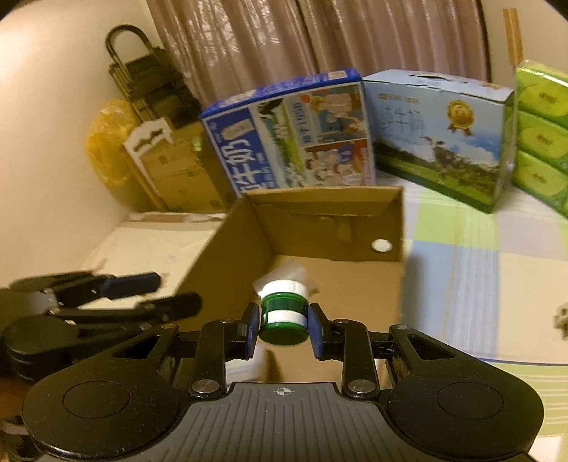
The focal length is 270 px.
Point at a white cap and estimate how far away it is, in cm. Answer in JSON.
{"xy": [288, 286], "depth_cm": 14.2}
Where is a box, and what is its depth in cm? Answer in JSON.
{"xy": [442, 132], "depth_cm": 34.3}
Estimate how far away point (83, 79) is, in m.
0.997
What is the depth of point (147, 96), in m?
1.348
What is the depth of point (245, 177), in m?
0.497
